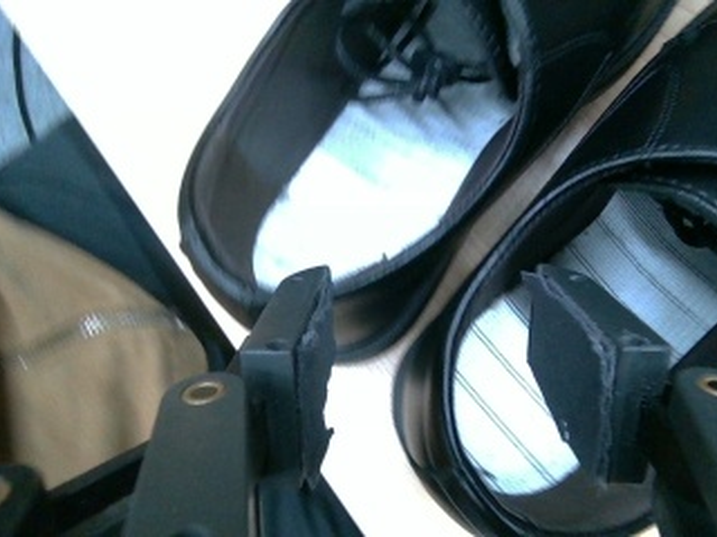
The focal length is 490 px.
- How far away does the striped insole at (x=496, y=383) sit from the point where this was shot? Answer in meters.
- around 0.197 meters
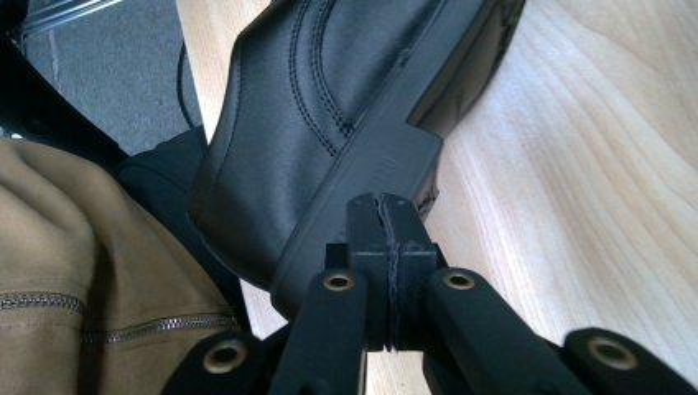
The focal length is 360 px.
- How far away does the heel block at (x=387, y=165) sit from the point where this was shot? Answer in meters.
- around 0.109 meters
